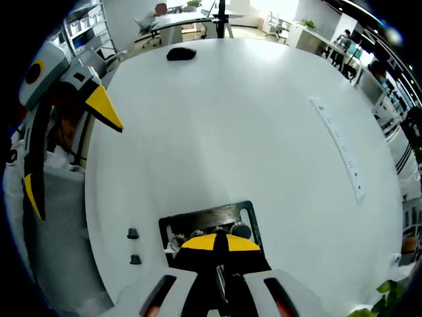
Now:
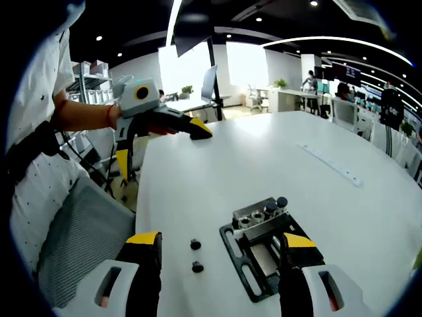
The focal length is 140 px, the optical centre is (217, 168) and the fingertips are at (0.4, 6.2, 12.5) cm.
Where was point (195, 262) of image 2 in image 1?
[132, 255]
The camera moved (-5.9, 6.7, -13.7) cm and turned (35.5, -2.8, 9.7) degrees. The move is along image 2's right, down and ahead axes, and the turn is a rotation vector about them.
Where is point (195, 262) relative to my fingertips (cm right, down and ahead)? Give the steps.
In image 1: (132, 255)
Lens distortion: too large to triangulate
Depth by eye ≈ 18.6 cm
Right of the camera ≈ -3.5 cm
Down from the camera ≈ 15.1 cm
From the fingertips = (right, down, depth) − fingertips = (-3.5, 15.1, 18.6) − (0.4, 6.2, 12.5) = (-3.9, 8.9, 6.1) cm
Between the fingers? no
